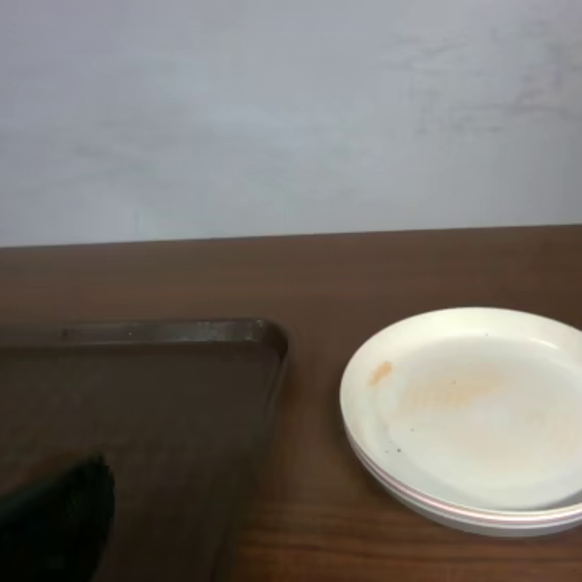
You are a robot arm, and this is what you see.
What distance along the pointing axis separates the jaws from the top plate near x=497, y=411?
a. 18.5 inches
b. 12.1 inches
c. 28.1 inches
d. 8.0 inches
d

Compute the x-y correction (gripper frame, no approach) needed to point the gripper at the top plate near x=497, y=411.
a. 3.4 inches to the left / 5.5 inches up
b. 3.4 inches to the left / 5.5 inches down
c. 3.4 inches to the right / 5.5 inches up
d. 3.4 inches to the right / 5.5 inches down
d

